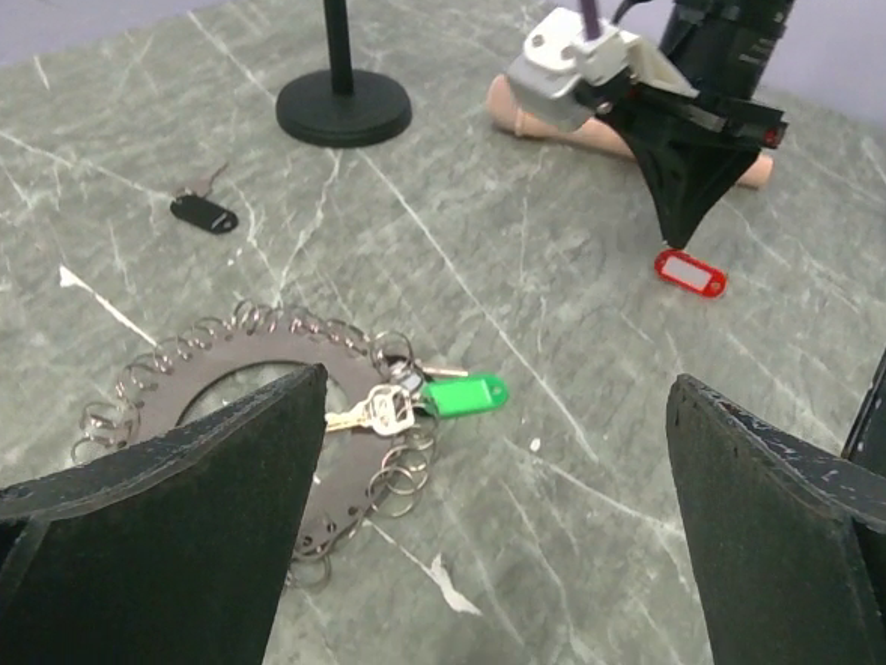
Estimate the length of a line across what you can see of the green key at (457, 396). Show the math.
True span: about 4.5 cm
Opposite edges: (427, 401), (507, 390)
Span in pixels = sqrt((507 - 427)^2 + (401 - 390)^2) = 81 px
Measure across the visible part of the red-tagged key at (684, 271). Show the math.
True span: about 4.9 cm
Opposite edges: (656, 257), (722, 290)
Span in pixels = sqrt((722 - 656)^2 + (290 - 257)^2) = 74 px
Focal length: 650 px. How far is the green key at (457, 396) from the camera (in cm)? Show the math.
Depth = focal length * true span / span in pixels = 650 * 4.5 / 81 = 36.1 cm
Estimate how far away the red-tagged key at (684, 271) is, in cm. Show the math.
Depth = focal length * true span / span in pixels = 650 * 4.9 / 74 = 43.0 cm
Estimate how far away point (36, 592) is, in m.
0.061
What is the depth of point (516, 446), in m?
0.337
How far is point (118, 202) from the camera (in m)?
0.439
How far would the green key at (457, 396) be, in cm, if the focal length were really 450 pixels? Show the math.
Depth = focal length * true span / span in pixels = 450 * 4.5 / 81 = 25.0 cm
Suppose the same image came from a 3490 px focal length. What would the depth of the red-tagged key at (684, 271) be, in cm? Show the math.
Depth = focal length * true span / span in pixels = 3490 * 4.9 / 74 = 231.1 cm
